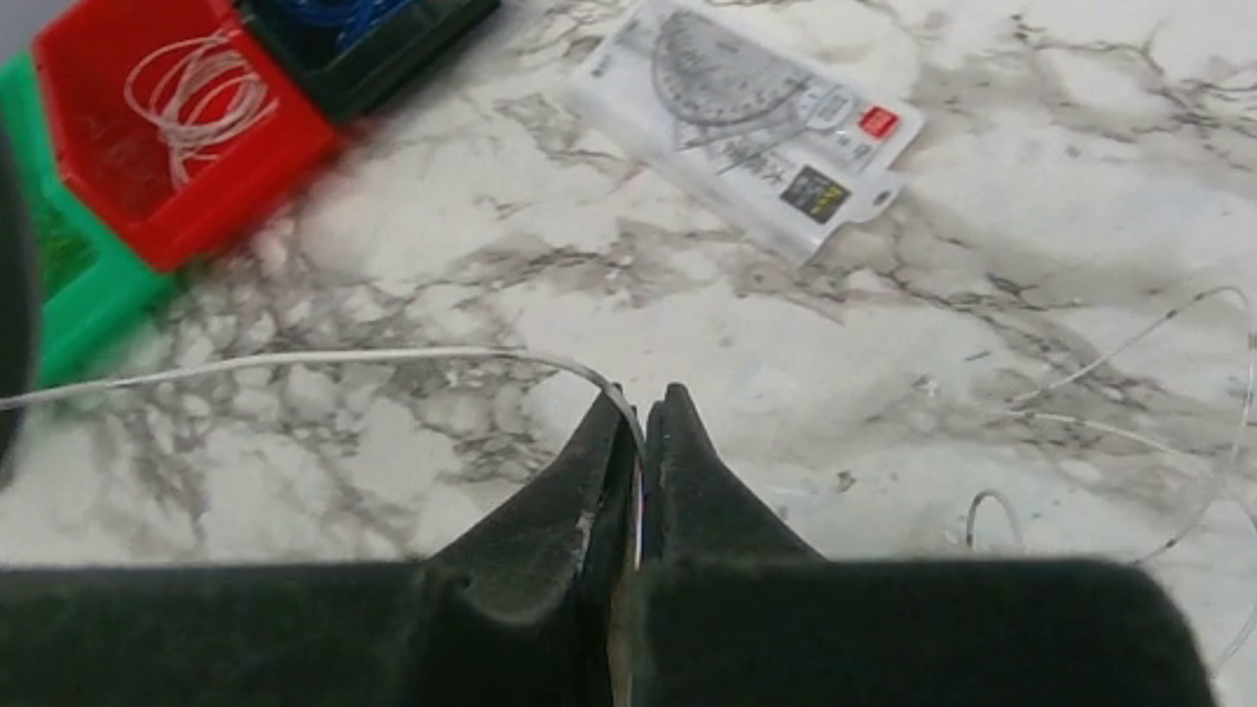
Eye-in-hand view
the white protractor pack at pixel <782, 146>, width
about 78 millimetres

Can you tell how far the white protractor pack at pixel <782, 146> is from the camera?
about 394 millimetres

